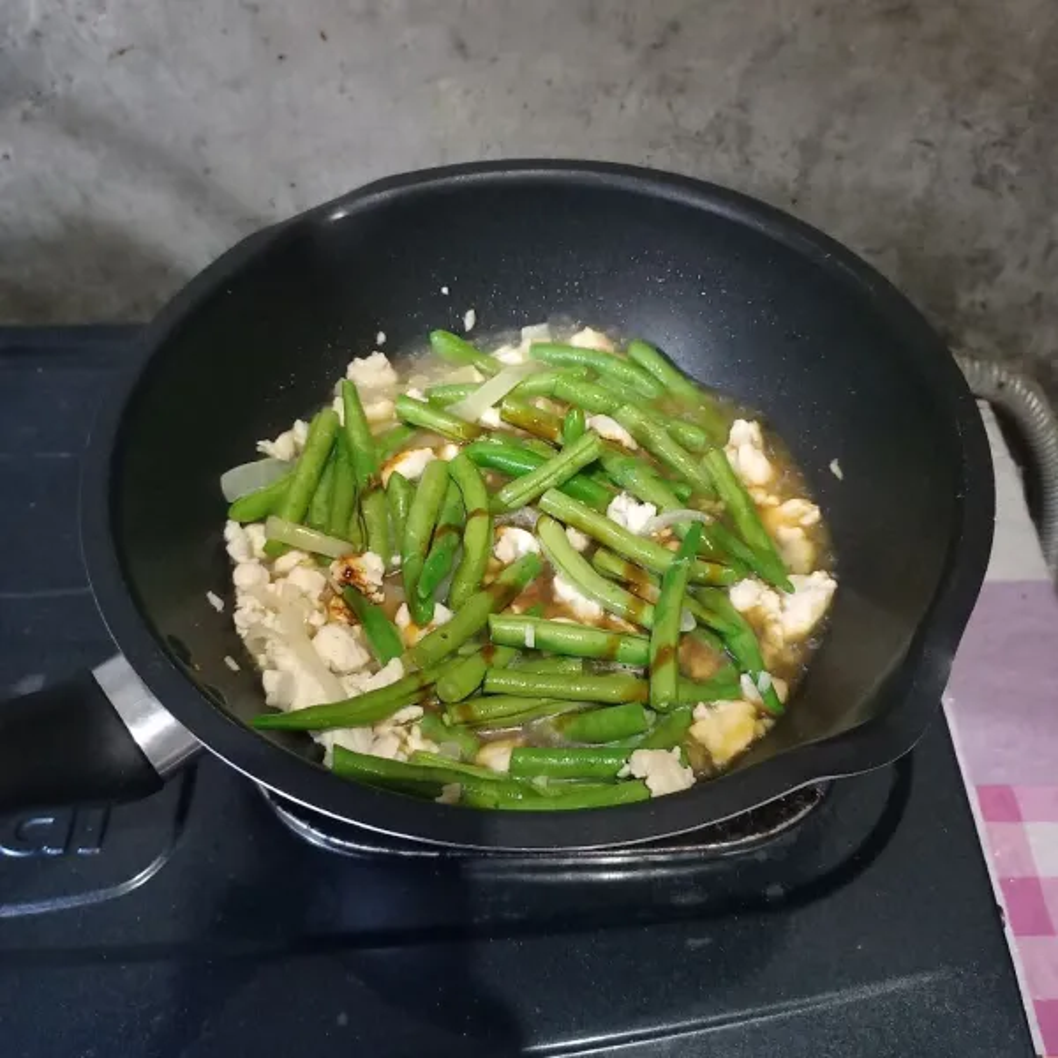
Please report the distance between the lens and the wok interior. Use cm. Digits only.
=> 55.6
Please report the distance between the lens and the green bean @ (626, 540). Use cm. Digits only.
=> 49.8
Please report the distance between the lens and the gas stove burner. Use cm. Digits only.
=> 45.1
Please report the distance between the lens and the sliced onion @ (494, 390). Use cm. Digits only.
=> 53.9
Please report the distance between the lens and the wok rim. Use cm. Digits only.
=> 38.9
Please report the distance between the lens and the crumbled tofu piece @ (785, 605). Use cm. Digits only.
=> 49.4
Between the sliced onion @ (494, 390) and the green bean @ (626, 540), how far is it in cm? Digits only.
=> 7.8
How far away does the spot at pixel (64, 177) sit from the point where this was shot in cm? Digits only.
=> 55.8
